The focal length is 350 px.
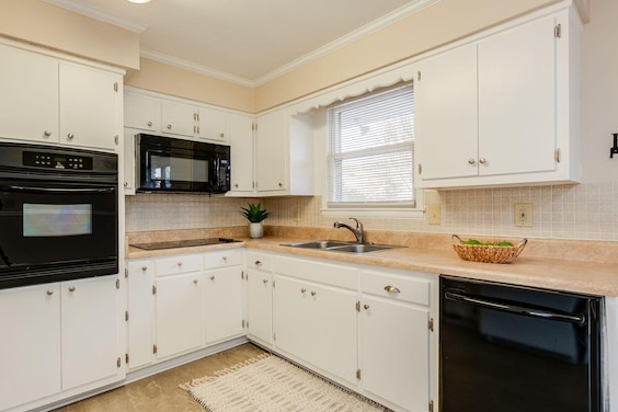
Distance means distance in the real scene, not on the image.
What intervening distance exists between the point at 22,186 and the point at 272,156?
1858mm

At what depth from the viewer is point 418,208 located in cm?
251

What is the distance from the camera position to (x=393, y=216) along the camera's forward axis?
8.69ft

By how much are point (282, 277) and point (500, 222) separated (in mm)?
1552

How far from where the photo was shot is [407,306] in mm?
1835

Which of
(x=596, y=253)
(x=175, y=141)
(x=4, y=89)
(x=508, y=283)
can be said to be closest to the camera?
(x=508, y=283)

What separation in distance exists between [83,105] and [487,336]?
2601 millimetres

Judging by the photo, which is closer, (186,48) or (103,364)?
(103,364)

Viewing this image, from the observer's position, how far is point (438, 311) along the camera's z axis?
1678 millimetres

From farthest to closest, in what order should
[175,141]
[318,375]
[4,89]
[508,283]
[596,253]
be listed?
[175,141] > [318,375] > [4,89] > [596,253] > [508,283]

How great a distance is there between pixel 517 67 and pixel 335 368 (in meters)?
2.03

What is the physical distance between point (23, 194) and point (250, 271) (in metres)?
1.60

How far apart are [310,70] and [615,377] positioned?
268cm

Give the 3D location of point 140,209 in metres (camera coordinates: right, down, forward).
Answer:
(-1.44, 0.03, 3.08)

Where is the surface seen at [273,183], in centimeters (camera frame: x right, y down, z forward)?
(-33, -21, 333)

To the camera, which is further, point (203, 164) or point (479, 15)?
point (203, 164)

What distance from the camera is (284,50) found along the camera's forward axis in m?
2.87

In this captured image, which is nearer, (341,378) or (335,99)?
(341,378)

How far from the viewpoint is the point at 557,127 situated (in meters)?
1.59

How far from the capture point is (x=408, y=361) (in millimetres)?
1828

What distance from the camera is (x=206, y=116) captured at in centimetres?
324

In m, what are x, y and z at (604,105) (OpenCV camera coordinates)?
(1.49, -0.51, 1.70)

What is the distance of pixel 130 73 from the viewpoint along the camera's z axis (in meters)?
2.58
